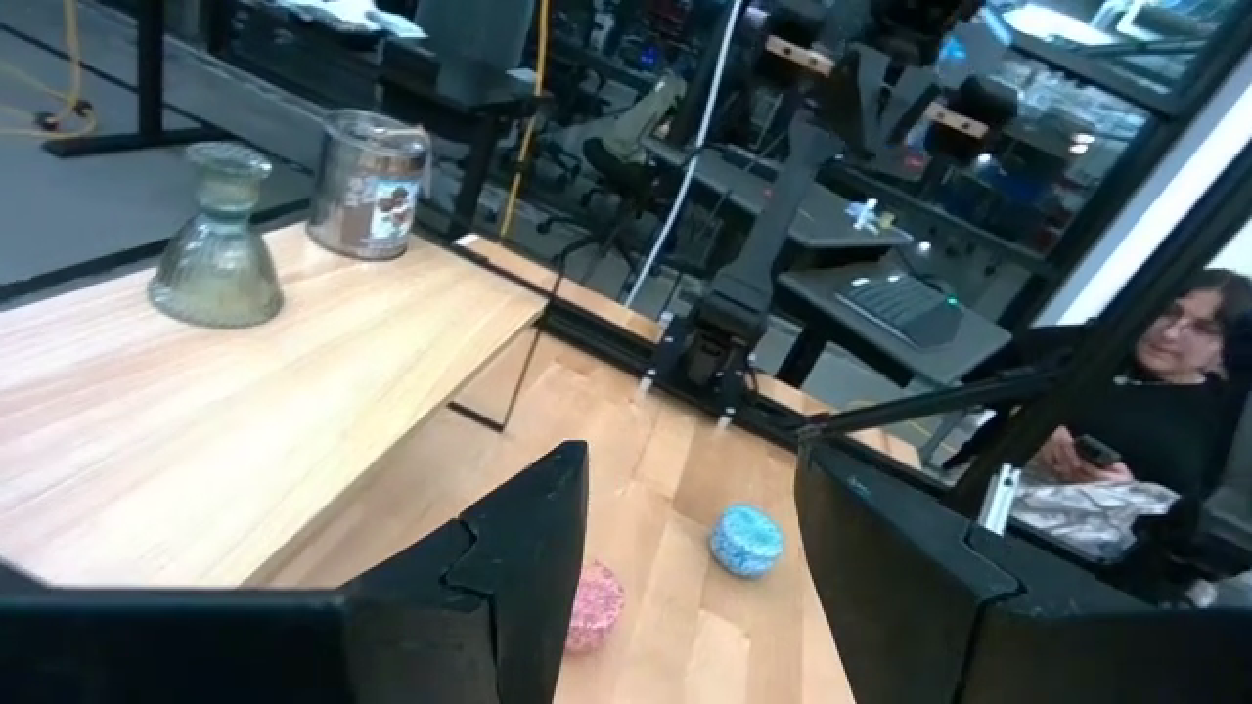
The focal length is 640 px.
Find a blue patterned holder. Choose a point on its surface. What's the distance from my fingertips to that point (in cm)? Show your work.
Where the fingertips would meet: pixel (690, 469), depth ≈ 11.0 cm
Blue patterned holder: pixel (746, 540), depth ≈ 56.1 cm
Ahead = object depth − fingertip depth = 56.1 − 11.0 = 45.1 cm
Right of the fingertips ≈ 9.2 cm
Down from the fingertips ≈ 14.2 cm
Distance = √(ahead² + right² + down²) = √(45.1² + 9.2² + 14.2²) = 48.2 cm
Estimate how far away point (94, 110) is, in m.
2.591
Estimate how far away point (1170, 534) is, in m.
0.734
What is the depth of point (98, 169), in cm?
226.4
